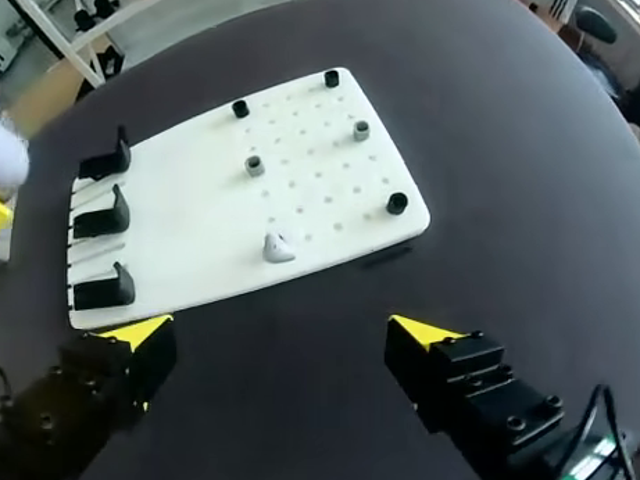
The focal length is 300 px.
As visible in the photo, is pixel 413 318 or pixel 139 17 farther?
pixel 139 17

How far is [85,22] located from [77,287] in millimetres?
1406

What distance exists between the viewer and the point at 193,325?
0.595 feet

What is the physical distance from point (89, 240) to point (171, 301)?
0.363 ft

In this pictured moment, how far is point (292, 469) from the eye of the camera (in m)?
0.148

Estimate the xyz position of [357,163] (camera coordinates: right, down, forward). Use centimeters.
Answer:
(2.7, -5.4, 20.0)

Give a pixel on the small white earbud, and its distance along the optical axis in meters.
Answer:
[276, 247], 0.155 meters

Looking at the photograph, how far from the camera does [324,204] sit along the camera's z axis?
0.193 m

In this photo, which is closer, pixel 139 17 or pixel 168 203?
pixel 168 203

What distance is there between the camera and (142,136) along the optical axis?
238 mm

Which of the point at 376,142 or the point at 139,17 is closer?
the point at 376,142

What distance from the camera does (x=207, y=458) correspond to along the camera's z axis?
152mm

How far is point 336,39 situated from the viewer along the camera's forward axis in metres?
0.253

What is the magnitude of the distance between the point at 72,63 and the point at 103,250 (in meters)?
1.409

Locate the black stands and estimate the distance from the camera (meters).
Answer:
(106, 219), 0.184 meters

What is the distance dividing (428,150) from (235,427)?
0.783 feet

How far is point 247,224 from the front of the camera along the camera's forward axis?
0.636 ft

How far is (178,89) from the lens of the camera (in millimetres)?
253

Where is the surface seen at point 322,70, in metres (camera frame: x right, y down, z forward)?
(0.006, -0.156, 0.239)

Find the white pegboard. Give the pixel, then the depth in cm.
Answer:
[321, 161], 20.3 cm
